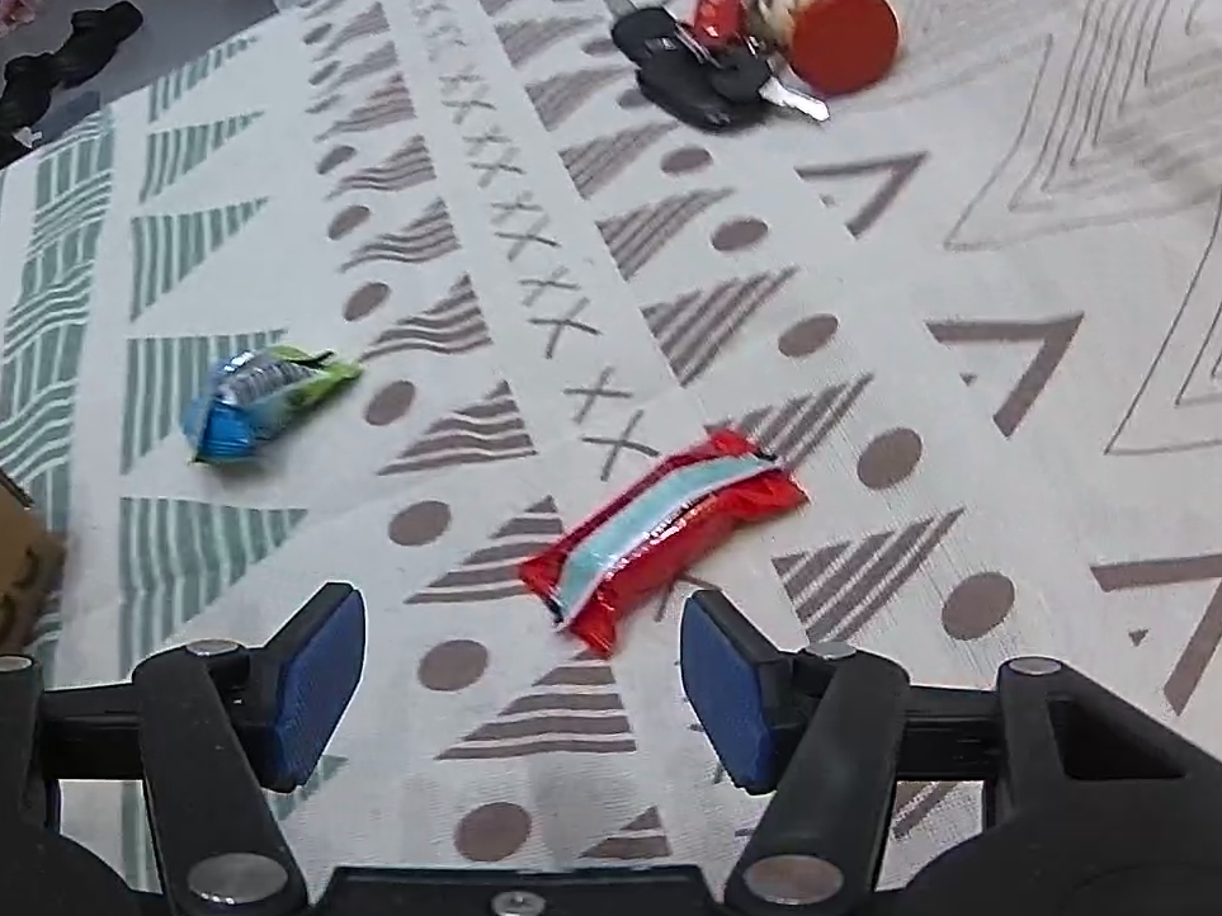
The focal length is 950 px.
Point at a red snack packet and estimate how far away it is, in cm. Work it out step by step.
Position in the image: (664, 539)
Endpoints: (555, 616), (765, 454)
Span in the image = √((765 − 555)² + (616 − 454)²) = 265 px
Real span ≈ 6.7 cm
Depth = focal length × real span / span in the image = 950 × 6.7 / 265 = 24.0 cm
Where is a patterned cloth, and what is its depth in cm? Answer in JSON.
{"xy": [1064, 305], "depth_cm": 23.3}
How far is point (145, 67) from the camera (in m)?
1.676
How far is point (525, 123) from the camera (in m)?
0.367
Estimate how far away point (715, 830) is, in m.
0.187
